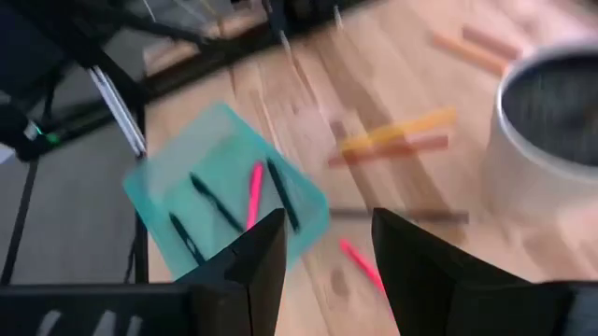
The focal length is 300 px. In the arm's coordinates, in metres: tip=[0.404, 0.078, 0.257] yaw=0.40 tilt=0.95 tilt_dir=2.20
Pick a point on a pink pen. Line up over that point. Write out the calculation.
Pink pen: at (258, 167)
Spot straight below the gripper: (390, 308)
Error right in the picture ≈ -0.161 m
Error up in the picture ≈ 0.195 m
Picture right, in the arm's axes = (cos(yaw), sin(yaw)) = (cos(0.40), sin(0.40)) = (0.921, 0.389)
Picture up, in the arm's axes = (-sin(yaw), cos(yaw)) = (-0.389, 0.921)
Move = error right · picture right + error up · picture up = -0.161 · (0.921, 0.389) + 0.195 · (-0.389, 0.921) = (-0.224, 0.117) m
Target = tip + move = (0.404, 0.078) + (-0.224, 0.117) = (0.180, 0.195) m
Length of the move = √((-0.224)² + 0.117²) = 0.253 m
Lined up already (within 0.02 m)? 0.253 ≥ 0.02, so no
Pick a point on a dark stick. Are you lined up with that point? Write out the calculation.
Dark stick: at (177, 224)
Spot straight below the gripper: (390, 308)
Error right in the picture ≈ -0.284 m
Error up in the picture ≈ 0.120 m
Picture right, in the arm's axes = (cos(yaw), sin(yaw)) = (cos(0.40), sin(0.40)) = (0.921, 0.389)
Picture up, in the arm's axes = (-sin(yaw), cos(yaw)) = (-0.389, 0.921)
Move = error right · picture right + error up · picture up = -0.284 · (0.921, 0.389) + 0.120 · (-0.389, 0.921) = (-0.308, 0.000) m
Target = tip + move = (0.404, 0.078) + (-0.308, 0.000) = (0.096, 0.078) m
Length of the move = √((-0.308)² + 0.000²) = 0.308 m
Lined up (within 0.02 m)? 0.308 ≥ 0.02, so no
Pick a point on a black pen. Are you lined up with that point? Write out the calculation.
Black pen: at (200, 186)
Spot straight below the gripper: (390, 308)
Error right in the picture ≈ -0.259 m
Error up in the picture ≈ 0.181 m
Picture right, in the arm's axes = (cos(yaw), sin(yaw)) = (cos(0.40), sin(0.40)) = (0.921, 0.389)
Picture up, in the arm's axes = (-sin(yaw), cos(yaw)) = (-0.389, 0.921)
Move = error right · picture right + error up · picture up = -0.259 · (0.921, 0.389) + 0.181 · (-0.389, 0.921) = (-0.309, 0.066) m
Target = tip + move = (0.404, 0.078) + (-0.309, 0.066) = (0.095, 0.144) m
Length of the move = √((-0.309)² + 0.066²) = 0.316 m
Lined up (within 0.02 m)? 0.316 ≥ 0.02, so no
